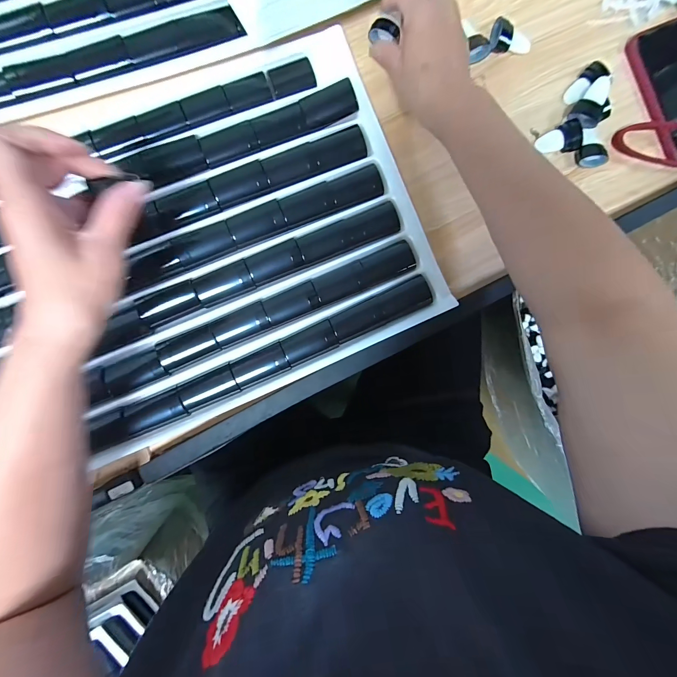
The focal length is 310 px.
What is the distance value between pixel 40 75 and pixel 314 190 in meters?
0.29

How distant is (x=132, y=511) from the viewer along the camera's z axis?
73.2cm

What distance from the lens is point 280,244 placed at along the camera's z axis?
0.34m

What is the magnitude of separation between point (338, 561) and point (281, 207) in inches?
12.65

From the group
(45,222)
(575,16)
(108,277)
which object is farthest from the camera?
(575,16)

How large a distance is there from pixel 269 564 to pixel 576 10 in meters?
0.68

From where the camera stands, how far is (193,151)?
32.6 cm

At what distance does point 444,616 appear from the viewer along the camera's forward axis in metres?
0.17

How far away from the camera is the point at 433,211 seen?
0.38 m

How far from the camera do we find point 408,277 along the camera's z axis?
35.0 centimetres

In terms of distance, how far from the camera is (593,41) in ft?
1.26

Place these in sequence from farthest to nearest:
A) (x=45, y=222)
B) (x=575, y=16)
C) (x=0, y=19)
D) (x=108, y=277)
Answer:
1. (x=575, y=16)
2. (x=0, y=19)
3. (x=108, y=277)
4. (x=45, y=222)

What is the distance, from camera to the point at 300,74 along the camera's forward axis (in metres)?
0.34

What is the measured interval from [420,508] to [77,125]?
0.47 m

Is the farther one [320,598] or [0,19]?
[0,19]

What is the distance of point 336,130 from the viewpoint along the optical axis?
0.34m

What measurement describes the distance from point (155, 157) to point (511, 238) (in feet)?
1.15

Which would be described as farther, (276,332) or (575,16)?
(575,16)

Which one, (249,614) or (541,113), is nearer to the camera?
(249,614)

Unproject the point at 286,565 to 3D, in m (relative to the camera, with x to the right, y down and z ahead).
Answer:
(-0.036, 0.158, 0.217)

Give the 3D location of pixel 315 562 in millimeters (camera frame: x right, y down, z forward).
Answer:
(-16, 155, 216)

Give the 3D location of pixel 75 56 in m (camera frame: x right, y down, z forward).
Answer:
(-0.265, -0.285, 0.320)

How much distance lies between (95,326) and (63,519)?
0.15 m
